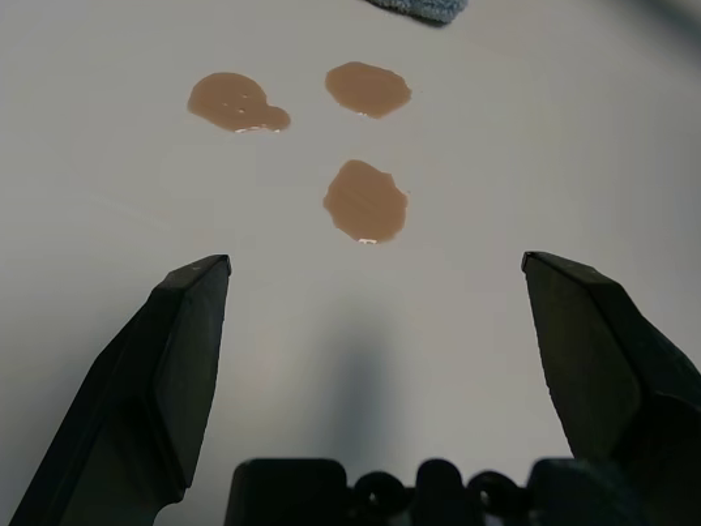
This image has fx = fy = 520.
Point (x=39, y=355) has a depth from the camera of 15.0 cm.
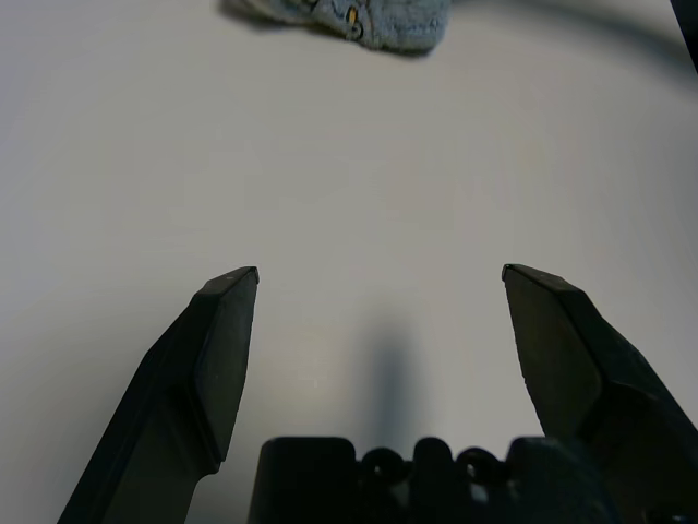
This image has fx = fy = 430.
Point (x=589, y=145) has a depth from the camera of 28.3 cm.
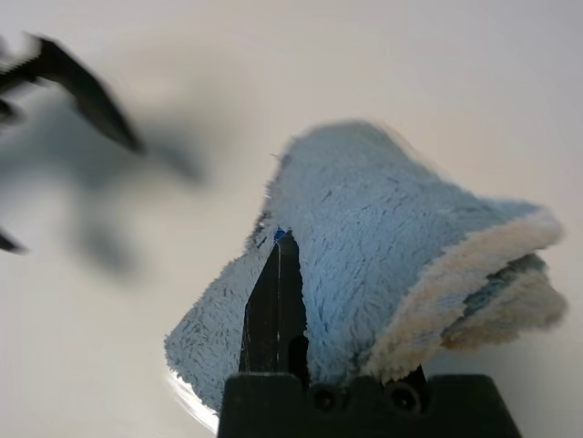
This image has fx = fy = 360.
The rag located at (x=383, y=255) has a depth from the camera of 8.7 cm.
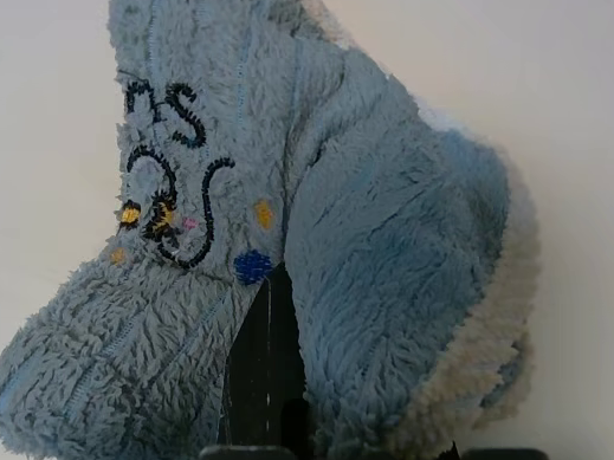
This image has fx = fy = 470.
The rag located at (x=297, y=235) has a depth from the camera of 11.9 cm.
